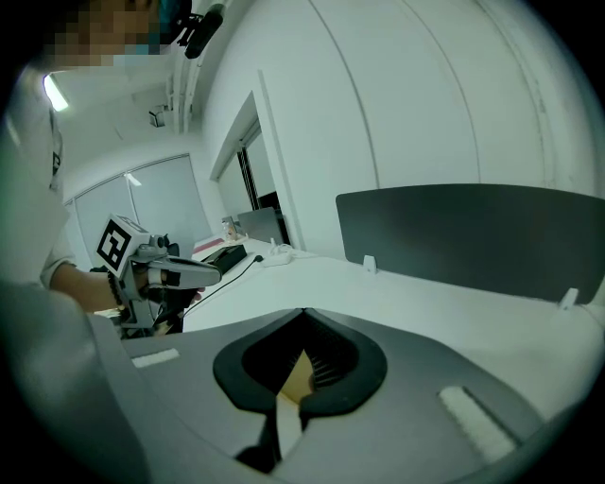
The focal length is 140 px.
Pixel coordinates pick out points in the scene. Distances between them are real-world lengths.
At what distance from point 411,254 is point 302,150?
59.6 centimetres

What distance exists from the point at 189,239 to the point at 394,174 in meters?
2.873

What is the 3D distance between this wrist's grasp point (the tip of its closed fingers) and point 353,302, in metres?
0.295

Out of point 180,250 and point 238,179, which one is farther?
point 180,250

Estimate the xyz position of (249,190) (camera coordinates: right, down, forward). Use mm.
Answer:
(-596, -553, 1478)

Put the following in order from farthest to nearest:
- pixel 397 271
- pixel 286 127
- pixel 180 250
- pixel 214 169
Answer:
pixel 180 250 → pixel 214 169 → pixel 286 127 → pixel 397 271

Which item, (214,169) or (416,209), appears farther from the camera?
(214,169)

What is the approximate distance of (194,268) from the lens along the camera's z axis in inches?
6.95

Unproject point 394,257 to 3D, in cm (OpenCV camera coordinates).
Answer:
(25.8, 4.9, 35.9)

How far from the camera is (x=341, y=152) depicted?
0.464 meters

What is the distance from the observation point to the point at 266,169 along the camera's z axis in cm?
116.2

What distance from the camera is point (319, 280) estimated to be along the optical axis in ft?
1.551

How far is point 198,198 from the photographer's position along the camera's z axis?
215.9 cm

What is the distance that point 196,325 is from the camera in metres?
0.362

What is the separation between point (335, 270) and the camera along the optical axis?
1.644ft

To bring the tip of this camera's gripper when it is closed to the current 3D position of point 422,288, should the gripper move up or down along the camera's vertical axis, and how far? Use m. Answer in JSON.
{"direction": "down", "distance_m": 0.075}

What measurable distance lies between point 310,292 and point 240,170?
62.53 inches

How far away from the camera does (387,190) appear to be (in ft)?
0.996

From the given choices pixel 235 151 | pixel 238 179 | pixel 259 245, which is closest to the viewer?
pixel 259 245

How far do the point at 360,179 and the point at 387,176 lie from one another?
0.092m

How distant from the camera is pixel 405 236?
1.034 ft

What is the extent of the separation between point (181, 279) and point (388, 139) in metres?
0.584

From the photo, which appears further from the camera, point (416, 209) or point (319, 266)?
point (319, 266)

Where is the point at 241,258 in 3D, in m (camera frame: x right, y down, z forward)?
(-0.377, 0.112, 0.833)

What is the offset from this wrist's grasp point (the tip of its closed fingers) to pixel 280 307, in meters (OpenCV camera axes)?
(-0.059, 0.143, 0.283)

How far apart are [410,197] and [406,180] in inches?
5.20

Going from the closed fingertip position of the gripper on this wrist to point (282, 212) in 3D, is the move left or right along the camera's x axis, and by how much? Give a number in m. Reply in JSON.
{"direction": "left", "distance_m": 0.118}
